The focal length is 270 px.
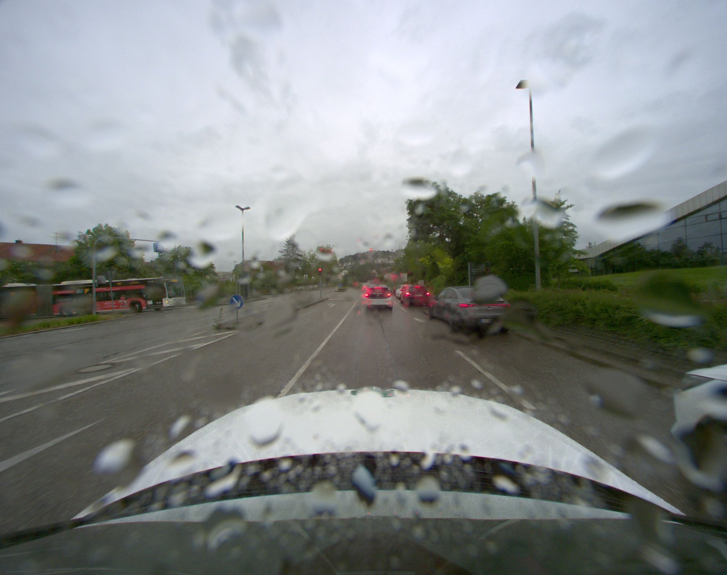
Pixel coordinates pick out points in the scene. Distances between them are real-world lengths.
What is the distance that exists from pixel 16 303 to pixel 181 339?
92.3ft

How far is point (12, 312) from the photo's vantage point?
900 inches

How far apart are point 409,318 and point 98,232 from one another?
49015 millimetres

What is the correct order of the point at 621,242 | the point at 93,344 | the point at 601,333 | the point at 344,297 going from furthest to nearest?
the point at 621,242
the point at 344,297
the point at 93,344
the point at 601,333

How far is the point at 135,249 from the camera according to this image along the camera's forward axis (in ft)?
135

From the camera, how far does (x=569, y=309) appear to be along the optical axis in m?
8.07

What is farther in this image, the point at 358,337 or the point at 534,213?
the point at 534,213

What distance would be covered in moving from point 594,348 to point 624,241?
64.2 meters

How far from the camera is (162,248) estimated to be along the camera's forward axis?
26.1 meters

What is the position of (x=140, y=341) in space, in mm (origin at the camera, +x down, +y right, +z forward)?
(1648, -6854, 8180)

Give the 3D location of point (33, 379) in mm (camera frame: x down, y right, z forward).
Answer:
(1636, -5962, 4835)

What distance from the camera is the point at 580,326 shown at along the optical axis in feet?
25.2

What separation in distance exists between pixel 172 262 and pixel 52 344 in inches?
3329

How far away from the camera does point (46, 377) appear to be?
493 cm

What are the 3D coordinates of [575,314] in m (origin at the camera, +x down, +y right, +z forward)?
(0.81, 6.08, 7.98)

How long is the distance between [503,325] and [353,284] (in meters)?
44.2

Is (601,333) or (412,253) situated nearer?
(601,333)

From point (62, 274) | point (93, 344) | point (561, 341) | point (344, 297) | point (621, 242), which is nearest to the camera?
point (561, 341)

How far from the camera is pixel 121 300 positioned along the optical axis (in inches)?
923

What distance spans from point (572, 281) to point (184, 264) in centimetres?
9034

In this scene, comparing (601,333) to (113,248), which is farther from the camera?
(113,248)

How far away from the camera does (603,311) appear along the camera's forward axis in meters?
6.95

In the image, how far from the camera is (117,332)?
10493 millimetres
